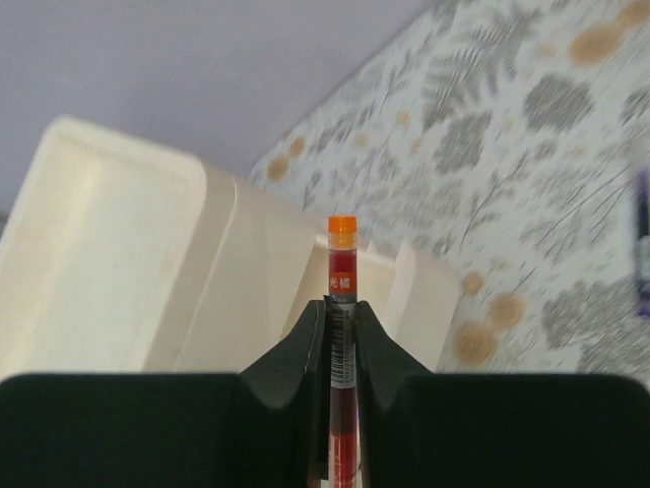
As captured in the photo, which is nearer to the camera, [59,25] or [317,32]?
[59,25]

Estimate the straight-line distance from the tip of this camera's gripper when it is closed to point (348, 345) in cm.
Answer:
2.7

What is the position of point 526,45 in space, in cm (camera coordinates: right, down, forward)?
(19.9, -19.6, 41.9)

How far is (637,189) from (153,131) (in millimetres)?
511

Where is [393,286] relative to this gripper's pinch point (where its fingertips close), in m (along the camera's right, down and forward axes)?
(0.034, 0.005, 0.108)

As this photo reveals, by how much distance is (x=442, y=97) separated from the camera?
46.7 cm

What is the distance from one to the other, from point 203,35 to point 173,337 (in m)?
0.348

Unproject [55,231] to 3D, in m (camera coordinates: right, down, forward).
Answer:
(-0.217, -0.010, 0.363)

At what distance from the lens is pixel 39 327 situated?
14.15 inches

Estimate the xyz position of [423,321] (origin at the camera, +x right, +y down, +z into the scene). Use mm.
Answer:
(61, 48, 267)

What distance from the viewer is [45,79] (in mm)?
453

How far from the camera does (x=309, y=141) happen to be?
58.1cm

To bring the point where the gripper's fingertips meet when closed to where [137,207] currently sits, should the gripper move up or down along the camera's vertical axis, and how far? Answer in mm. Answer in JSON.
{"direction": "up", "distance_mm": 45}

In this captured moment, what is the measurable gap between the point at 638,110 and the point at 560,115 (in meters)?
0.060

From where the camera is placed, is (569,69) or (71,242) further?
(569,69)

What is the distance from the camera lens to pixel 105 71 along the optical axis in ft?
1.525

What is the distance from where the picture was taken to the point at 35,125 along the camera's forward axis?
0.491 meters

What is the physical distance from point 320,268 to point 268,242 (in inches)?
2.27

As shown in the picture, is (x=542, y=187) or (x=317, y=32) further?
(x=317, y=32)

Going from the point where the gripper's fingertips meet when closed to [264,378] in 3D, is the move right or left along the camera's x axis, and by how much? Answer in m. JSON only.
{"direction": "left", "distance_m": 0.017}

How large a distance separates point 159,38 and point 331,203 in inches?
9.84

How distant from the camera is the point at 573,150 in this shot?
0.366 m

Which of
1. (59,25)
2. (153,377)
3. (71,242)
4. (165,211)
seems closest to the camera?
(153,377)

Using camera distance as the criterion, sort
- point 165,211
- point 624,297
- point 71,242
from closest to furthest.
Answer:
point 165,211
point 624,297
point 71,242

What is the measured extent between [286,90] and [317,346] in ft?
1.659

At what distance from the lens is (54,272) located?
0.364 metres

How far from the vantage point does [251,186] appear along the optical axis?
0.917 ft
